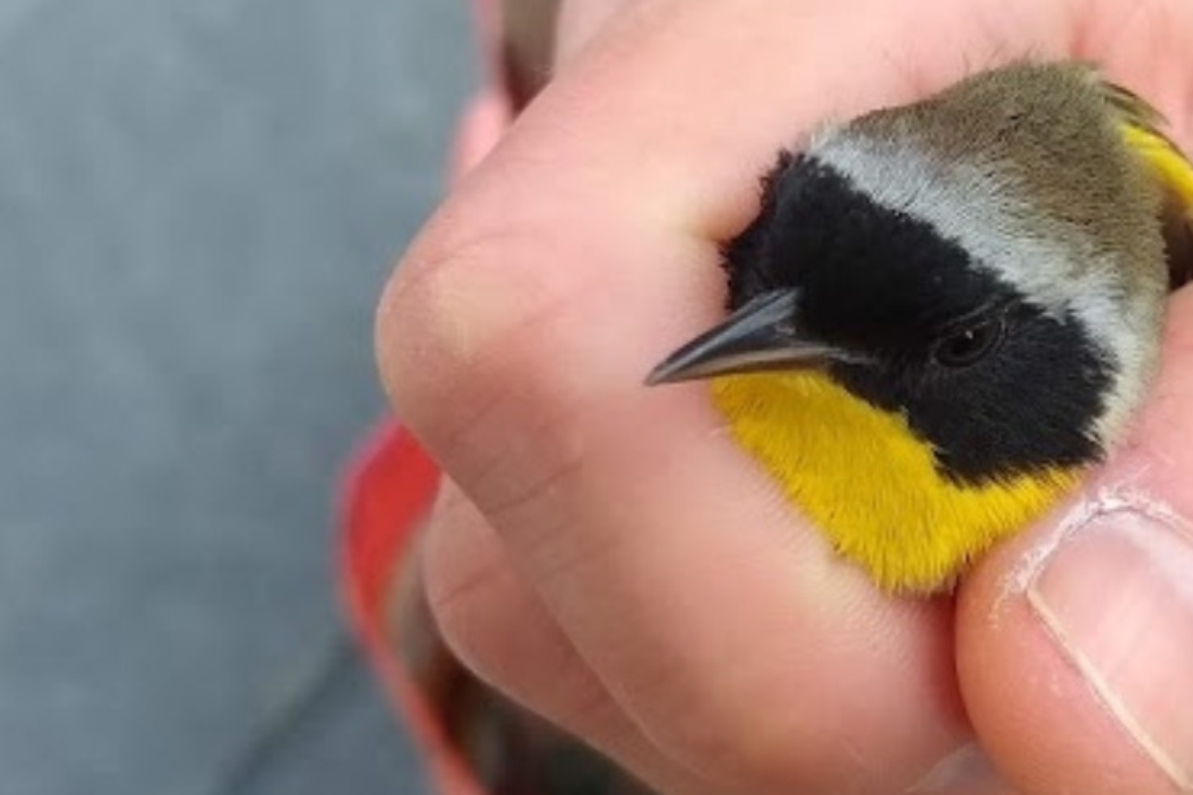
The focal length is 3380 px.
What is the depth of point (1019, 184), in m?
0.218
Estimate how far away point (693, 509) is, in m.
0.203
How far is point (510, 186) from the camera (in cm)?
20.3
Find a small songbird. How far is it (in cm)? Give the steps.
Location: (954, 308)
Edge pixels: (789, 497), (1138, 98)
Apparent size = √((1138 − 789)² + (497 − 98)²) = 530 px
Physical size ≈ 3.4 cm
Distance from the camera = focal length × physical size / apparent size = 3380 × 3.4 / 530 = 21.7 cm
